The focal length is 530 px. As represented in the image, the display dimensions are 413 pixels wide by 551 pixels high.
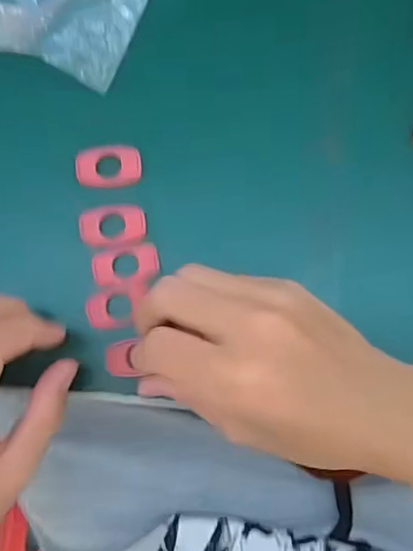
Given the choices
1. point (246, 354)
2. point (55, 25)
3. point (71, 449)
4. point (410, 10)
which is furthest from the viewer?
point (71, 449)

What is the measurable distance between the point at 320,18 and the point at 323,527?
337 millimetres

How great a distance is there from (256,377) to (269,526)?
22.6 cm

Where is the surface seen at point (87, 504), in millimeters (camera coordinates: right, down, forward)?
(-90, 173, 394)

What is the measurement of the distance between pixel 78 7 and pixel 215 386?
18.6 cm

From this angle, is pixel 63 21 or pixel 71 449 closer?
pixel 63 21

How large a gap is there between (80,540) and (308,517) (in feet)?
0.564

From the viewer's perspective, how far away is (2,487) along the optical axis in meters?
0.219

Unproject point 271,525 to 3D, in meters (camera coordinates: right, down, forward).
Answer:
(0.046, 0.177, 0.368)

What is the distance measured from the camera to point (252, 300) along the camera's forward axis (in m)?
0.204

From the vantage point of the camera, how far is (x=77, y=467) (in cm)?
40.0

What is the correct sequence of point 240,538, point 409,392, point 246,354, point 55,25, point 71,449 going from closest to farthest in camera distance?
1. point 246,354
2. point 409,392
3. point 55,25
4. point 240,538
5. point 71,449

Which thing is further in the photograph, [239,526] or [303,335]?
[239,526]

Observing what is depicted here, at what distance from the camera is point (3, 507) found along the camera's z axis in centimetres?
22.2

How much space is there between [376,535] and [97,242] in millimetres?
368

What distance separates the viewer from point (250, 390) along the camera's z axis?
7.48 inches

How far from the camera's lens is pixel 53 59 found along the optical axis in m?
0.250

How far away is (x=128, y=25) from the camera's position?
26.4 centimetres

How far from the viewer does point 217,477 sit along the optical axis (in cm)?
40.7

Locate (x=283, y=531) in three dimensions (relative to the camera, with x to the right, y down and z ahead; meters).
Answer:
(0.054, 0.179, 0.365)

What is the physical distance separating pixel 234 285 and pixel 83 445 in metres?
0.250

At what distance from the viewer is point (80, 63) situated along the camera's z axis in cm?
25.5

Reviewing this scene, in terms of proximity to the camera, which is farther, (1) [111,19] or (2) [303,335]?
(1) [111,19]
